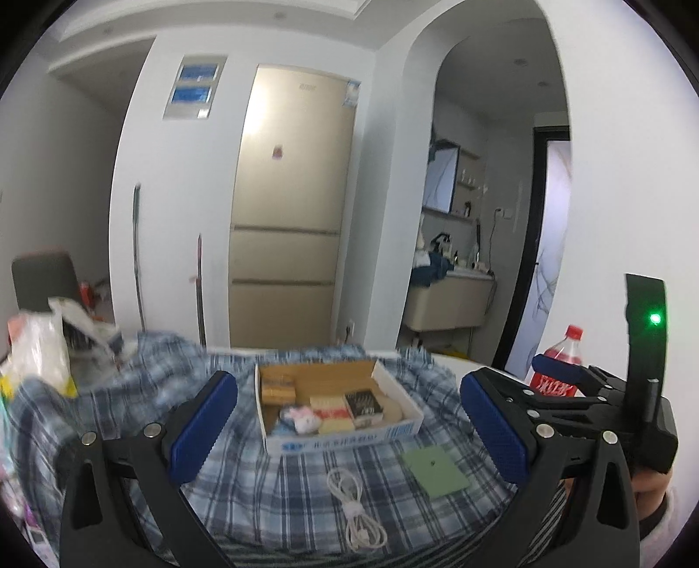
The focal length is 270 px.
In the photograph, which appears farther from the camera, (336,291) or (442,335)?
(442,335)

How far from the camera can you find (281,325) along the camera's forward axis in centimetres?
129.7

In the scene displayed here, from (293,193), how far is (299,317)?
0.60 meters

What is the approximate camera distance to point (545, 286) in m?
1.62

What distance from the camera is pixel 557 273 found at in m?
1.53

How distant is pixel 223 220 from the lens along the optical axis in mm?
1484

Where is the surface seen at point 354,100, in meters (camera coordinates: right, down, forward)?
(0.025, -0.960, 1.073)

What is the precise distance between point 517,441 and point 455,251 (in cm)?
232.7

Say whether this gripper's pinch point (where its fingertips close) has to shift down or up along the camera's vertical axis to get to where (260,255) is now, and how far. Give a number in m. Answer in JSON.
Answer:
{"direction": "up", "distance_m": 0.213}

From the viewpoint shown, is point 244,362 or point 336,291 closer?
point 244,362

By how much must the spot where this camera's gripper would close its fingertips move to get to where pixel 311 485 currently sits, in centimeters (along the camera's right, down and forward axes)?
(-4.6, 20.0, 13.7)

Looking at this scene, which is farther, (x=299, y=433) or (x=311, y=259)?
(x=311, y=259)

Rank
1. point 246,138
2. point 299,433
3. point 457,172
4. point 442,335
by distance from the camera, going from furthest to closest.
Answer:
point 442,335 → point 457,172 → point 246,138 → point 299,433

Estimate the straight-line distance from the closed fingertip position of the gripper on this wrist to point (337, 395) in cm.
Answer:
36.4

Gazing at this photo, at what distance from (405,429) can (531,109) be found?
2.50 m

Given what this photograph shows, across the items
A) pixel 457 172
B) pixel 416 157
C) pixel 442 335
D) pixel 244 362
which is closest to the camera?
pixel 244 362

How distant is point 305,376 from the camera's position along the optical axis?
48.4 cm

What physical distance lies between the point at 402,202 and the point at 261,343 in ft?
3.49

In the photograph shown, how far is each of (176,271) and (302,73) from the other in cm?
136.2

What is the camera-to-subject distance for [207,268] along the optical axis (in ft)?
5.02

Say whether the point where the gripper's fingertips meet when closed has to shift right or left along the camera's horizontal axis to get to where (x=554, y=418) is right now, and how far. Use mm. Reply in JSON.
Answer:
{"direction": "right", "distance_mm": 112}

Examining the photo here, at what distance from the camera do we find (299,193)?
1.14m

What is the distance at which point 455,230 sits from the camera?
211.7cm

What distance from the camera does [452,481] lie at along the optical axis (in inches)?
10.90

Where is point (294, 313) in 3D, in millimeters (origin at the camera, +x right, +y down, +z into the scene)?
(-270, 90, 1304)

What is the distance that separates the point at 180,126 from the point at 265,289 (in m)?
1.23

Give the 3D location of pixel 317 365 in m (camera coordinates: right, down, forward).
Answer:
(-0.059, 0.132, 0.490)
